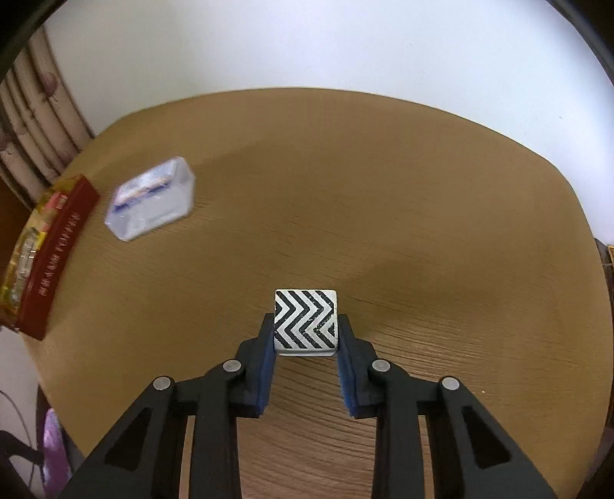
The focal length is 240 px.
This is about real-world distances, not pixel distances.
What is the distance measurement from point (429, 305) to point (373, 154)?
0.162 meters

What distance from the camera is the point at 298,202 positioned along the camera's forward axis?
0.190m

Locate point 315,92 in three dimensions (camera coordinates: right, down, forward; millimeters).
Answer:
(5, -271, 310)

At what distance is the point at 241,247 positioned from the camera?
0.551 feet

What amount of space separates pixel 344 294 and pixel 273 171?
0.436 feet

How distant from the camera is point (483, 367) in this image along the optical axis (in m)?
0.121

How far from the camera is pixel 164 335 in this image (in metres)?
0.135

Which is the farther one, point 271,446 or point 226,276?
point 226,276

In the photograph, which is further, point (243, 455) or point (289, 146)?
point (289, 146)

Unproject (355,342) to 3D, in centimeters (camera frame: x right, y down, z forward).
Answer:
(1.7, 3.3, 9.1)

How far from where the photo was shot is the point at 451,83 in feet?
0.874

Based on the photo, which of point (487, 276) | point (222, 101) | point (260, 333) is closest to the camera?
point (260, 333)

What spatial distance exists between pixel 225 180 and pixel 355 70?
0.325m

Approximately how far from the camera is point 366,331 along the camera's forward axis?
0.457 ft

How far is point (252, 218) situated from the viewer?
180 millimetres

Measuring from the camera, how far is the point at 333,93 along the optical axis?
12.15 inches

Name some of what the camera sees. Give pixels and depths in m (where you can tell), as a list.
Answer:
- tin [54,250]
- clear box [152,200]
- brown wooden table [384,192]: 0.200 m

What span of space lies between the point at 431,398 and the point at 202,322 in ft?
0.451
